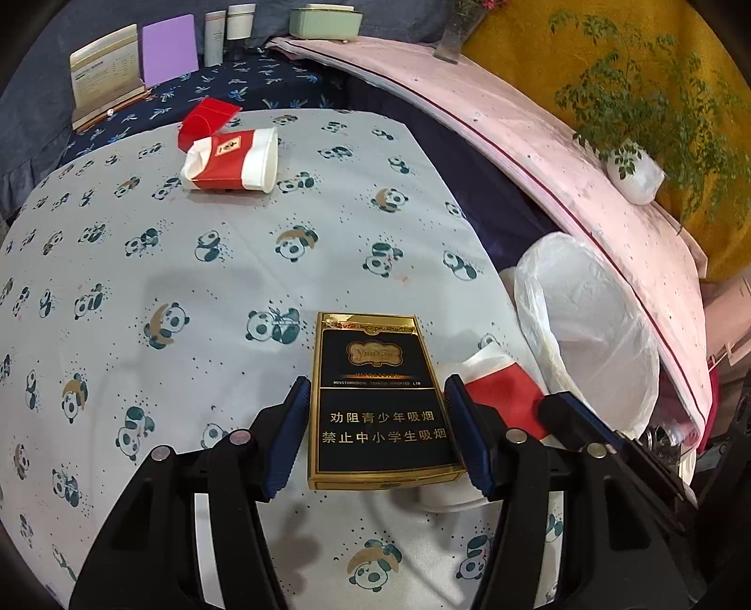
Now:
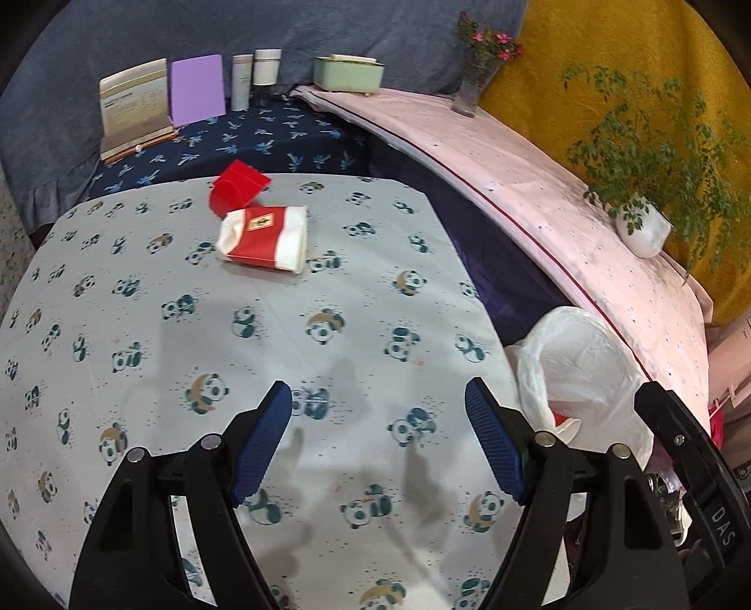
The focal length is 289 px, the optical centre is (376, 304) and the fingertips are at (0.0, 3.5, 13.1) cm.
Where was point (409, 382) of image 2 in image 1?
[392, 299]
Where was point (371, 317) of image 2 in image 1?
[348, 232]
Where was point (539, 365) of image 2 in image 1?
[537, 285]
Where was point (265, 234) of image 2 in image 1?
[232, 156]
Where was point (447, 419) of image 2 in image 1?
[436, 343]
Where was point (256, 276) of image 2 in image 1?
[223, 201]
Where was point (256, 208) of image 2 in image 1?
[225, 135]
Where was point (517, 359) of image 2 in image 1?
[512, 280]
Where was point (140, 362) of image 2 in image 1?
[101, 304]
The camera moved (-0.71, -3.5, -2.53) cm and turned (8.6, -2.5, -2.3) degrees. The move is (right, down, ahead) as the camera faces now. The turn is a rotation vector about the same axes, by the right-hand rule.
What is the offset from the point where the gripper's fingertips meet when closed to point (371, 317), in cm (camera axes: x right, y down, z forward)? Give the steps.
Match in image 1: (348, 232)
Lens distortion: small
With the camera's turn undone = (348, 232) rotated by (-8.6, 2.5, 2.3) degrees = (363, 276)
Disparity in y = 276 - 317 = -41 px
Pixels from centre = 276 - 304 = -28 px
Depth = (focal length · move down - pixels from centre · move ahead) / disparity = (289 · (-3.5) - (-28) · (-2.53)) / (-41) = (-1011.5 - 70.84) / (-41) = -1082.34 / (-41) = 26.4 cm
Right of the camera = (x - centre x) · depth / focal length = (371 - 376) · 26.4 / 289 = -0.5 cm
Down from the camera = (y - centre y) · depth / focal length = (317 - 304) · 26.4 / 289 = 1.2 cm
Offset = (right, down, depth) - fingertips = (-0.5, 1.2, 26.4) - (0.0, 3.5, 13.1) = (-0.5, -2.3, 13.3) cm
Would the fingertips close on that exact spot? no
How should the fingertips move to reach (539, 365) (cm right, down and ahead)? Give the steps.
Match in image 1: (537, 285)
Lens distortion: too large to triangulate
Estimated depth ≈ 23.5 cm
Right of the camera ≈ 15.1 cm
Down from the camera ≈ 5.7 cm
Offset = (right, down, depth) - fingertips = (15.1, 5.7, 23.5) - (0.0, 3.5, 13.1) = (15.1, 2.2, 10.4) cm
Would the fingertips close on that exact spot? no
